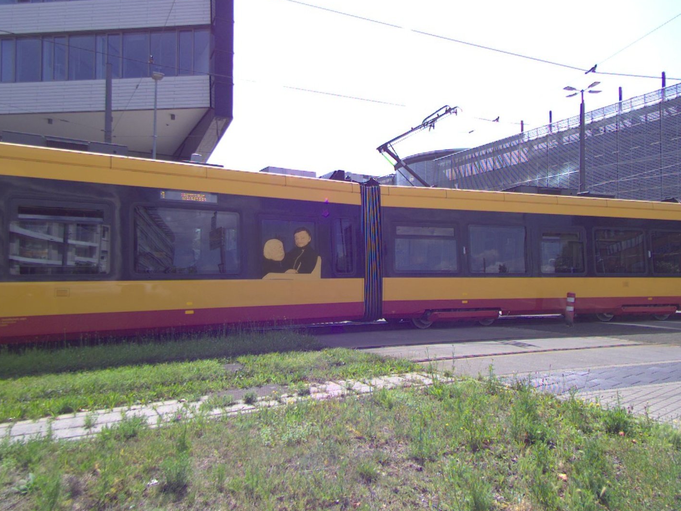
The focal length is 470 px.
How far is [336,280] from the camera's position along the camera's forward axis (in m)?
10.3

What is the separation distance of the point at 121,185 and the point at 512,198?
9200 millimetres

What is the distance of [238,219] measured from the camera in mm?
11764

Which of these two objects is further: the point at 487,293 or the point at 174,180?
the point at 487,293

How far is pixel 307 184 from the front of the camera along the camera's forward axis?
10.1 metres

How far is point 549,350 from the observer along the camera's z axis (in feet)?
25.8

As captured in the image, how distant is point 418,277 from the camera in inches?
444

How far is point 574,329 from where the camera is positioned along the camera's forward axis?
426 inches

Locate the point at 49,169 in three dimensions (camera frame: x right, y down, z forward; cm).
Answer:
(-470, -134, 755)

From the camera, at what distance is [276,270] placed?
9585 millimetres

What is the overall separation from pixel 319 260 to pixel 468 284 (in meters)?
3.86

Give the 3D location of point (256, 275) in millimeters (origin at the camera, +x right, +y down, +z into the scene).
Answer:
(-1662, 377, 9287)

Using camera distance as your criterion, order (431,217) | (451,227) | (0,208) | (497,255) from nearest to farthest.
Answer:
(0,208) < (431,217) < (497,255) < (451,227)

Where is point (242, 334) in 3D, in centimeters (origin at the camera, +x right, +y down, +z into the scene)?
(-185, 143, 893)

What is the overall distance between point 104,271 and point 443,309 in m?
7.44

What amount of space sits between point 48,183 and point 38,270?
1.35 meters

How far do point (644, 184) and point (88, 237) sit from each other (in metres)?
68.3

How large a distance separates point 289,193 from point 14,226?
190 inches

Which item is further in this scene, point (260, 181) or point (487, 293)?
point (487, 293)

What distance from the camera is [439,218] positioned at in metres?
11.5

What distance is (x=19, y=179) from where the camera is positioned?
7334mm

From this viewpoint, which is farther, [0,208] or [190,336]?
[0,208]

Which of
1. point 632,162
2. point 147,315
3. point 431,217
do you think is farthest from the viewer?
point 632,162
